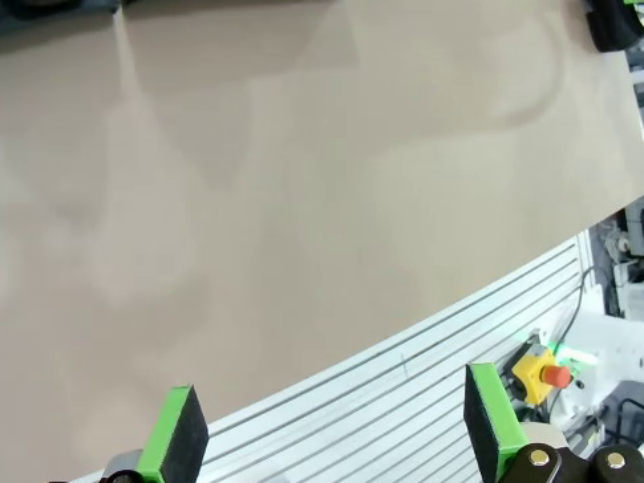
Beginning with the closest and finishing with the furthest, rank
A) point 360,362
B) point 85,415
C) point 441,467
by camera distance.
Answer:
point 85,415 → point 360,362 → point 441,467

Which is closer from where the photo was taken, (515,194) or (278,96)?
(278,96)

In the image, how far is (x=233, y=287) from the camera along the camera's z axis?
40.6 centimetres

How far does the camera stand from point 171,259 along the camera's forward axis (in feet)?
1.245

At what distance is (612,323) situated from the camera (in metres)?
0.786

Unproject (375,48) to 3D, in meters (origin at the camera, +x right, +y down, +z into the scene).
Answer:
(0.055, -0.201, 0.475)

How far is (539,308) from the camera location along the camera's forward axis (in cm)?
82.5

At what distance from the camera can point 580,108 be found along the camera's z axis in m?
0.672

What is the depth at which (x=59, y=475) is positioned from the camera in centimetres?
32.7

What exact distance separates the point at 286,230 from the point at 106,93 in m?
0.195

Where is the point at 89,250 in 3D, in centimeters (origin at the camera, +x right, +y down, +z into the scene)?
(-18.1, 0.6, 34.6)

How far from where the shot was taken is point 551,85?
630mm

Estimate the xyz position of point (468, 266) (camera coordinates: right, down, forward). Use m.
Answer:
(0.169, 0.028, 0.541)

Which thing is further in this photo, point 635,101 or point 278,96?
point 635,101

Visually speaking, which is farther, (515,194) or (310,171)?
(515,194)

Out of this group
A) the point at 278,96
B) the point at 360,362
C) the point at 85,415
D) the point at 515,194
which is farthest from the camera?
the point at 360,362

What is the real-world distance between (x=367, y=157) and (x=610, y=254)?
2.502m

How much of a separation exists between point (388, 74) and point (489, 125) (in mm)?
159

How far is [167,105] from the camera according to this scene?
0.375 m

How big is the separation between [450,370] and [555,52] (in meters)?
0.522

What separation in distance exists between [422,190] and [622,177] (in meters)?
0.492

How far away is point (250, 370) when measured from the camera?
0.413 m

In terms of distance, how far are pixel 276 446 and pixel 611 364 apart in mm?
607
